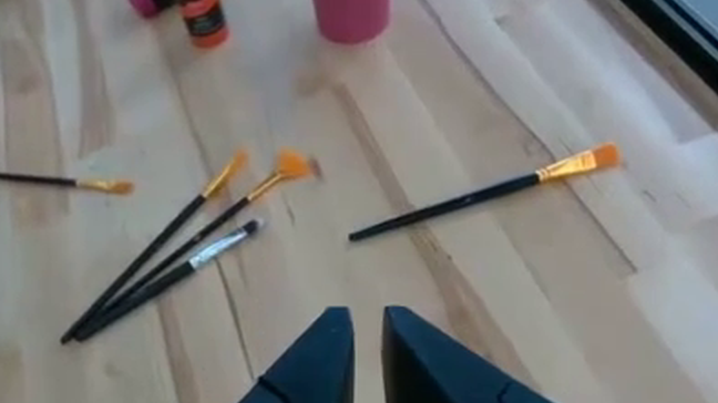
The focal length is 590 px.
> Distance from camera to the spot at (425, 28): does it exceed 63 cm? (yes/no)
No.
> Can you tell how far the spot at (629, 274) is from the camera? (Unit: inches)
14.0 in.
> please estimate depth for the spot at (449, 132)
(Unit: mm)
424 mm.
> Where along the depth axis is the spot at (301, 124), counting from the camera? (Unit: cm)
43.7 cm.
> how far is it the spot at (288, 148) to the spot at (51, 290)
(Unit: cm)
18.5 cm.
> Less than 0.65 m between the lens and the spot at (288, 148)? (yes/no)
Yes.
